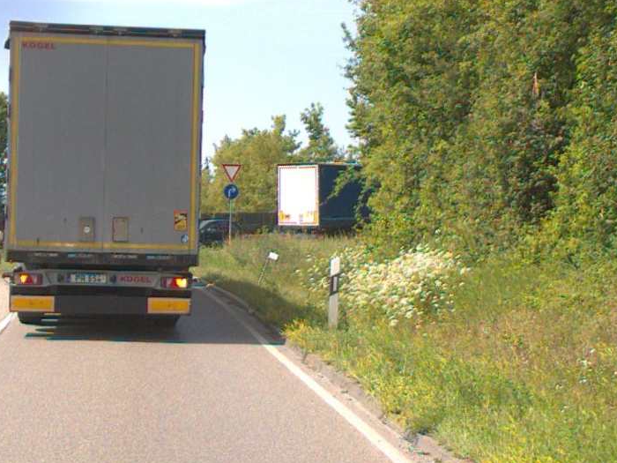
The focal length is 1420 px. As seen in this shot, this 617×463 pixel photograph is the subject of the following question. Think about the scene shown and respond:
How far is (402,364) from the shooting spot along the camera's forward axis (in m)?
13.4

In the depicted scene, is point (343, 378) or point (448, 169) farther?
point (448, 169)

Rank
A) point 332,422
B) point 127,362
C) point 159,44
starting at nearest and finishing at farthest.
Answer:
1. point 332,422
2. point 127,362
3. point 159,44

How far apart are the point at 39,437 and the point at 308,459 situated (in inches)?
81.5

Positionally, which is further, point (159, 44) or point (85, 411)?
point (159, 44)

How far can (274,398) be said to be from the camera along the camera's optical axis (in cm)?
1308

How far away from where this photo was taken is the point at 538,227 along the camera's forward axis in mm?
21733

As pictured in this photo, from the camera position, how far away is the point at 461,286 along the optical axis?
2228 centimetres

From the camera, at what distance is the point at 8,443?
9.96 meters

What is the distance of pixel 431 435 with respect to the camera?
1036cm

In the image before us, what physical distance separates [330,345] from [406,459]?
5.89 meters

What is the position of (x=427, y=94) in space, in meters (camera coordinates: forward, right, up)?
(33.40, 2.75, 3.05)

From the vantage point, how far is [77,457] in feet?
31.0

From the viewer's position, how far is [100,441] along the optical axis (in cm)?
1023

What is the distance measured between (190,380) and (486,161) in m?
12.2

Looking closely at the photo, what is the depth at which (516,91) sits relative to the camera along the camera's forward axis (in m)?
23.2

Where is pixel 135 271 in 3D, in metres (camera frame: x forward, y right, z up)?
(22.11, -2.71, -0.59)

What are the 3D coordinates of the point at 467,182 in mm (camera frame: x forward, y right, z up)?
(27010, 2990, 894)

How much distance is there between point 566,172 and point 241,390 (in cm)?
831

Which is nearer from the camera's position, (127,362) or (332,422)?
(332,422)

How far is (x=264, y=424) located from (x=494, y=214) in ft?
45.7

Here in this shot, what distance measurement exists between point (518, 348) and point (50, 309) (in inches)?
235

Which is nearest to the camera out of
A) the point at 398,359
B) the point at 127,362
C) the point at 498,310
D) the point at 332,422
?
the point at 332,422
